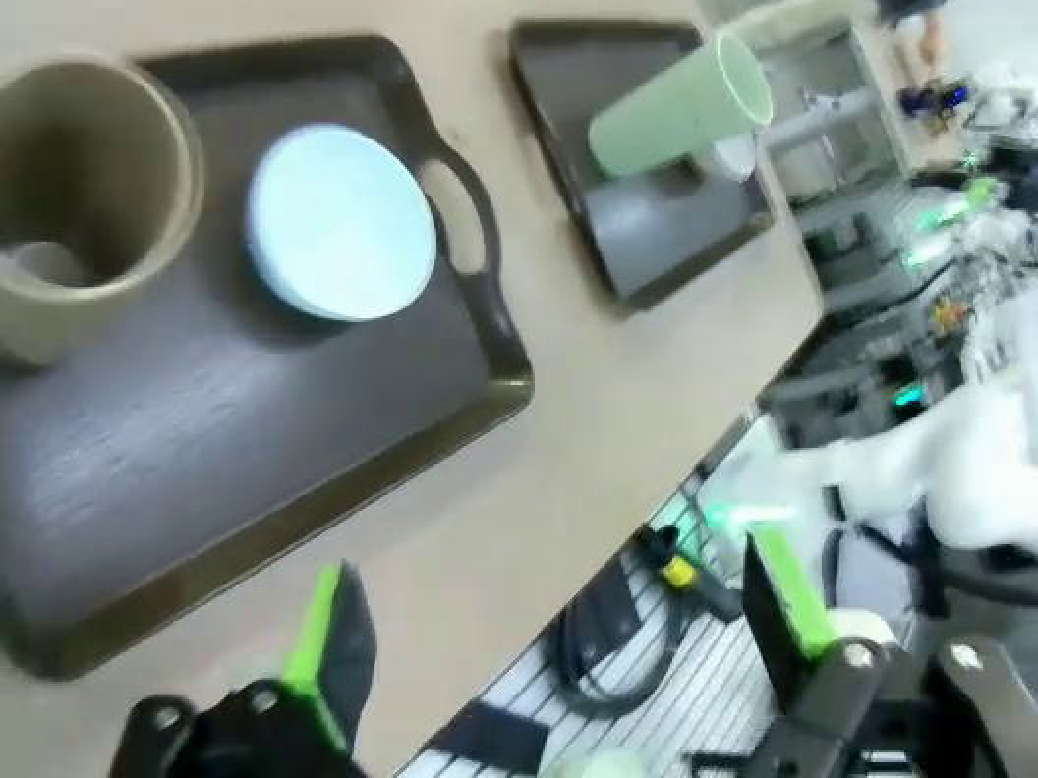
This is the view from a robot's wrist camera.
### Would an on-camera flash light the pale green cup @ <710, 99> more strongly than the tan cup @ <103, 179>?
no

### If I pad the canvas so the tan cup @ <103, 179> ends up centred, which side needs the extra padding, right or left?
left

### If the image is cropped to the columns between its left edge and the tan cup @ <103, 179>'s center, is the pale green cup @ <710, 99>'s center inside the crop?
no

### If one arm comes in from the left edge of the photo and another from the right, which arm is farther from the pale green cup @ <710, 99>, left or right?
left

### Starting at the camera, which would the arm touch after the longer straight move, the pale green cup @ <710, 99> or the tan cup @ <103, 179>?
the pale green cup

